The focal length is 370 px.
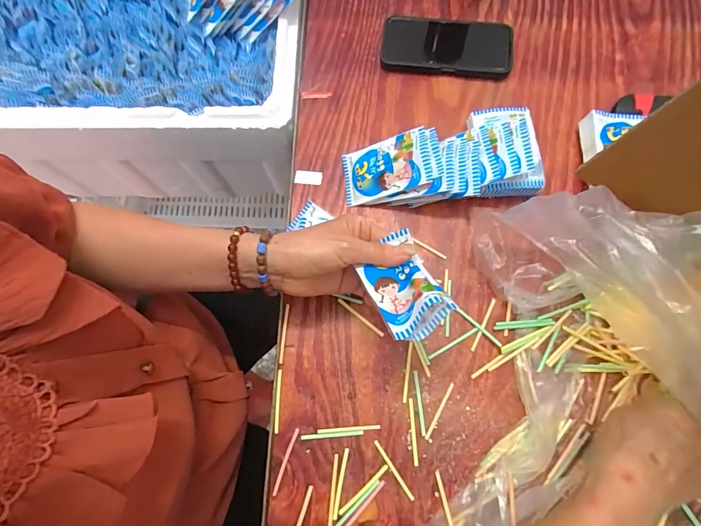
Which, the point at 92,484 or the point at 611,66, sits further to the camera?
the point at 611,66

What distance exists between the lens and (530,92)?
18.71 inches

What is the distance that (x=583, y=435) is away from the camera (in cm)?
36.6

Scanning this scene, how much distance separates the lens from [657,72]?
1.597ft

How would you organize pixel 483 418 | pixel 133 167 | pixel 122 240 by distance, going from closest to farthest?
1. pixel 122 240
2. pixel 483 418
3. pixel 133 167

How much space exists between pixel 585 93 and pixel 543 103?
0.060 meters

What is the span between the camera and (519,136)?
0.398 meters

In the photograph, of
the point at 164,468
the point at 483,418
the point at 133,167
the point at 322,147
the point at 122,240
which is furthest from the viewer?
the point at 133,167

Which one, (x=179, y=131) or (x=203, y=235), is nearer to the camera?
(x=203, y=235)

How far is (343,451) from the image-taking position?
36.7 cm

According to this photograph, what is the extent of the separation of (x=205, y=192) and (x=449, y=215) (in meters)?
0.430

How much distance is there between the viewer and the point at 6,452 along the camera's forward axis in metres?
0.165

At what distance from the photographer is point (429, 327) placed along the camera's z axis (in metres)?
0.288

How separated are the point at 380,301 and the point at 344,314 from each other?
11.0 cm

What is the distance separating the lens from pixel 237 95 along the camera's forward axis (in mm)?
487

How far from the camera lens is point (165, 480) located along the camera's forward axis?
0.951 feet

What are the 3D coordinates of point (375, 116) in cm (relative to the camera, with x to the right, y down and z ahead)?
(3.2, -18.7, 47.4)

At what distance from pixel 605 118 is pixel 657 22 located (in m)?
0.211

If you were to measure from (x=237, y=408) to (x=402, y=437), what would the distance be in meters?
0.187

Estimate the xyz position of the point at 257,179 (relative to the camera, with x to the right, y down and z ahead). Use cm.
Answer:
(-15.4, -13.8, 61.7)

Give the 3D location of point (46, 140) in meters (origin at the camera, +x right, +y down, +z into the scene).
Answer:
(-0.412, -0.166, 0.504)

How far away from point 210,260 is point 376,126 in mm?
276

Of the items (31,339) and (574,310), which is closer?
(31,339)
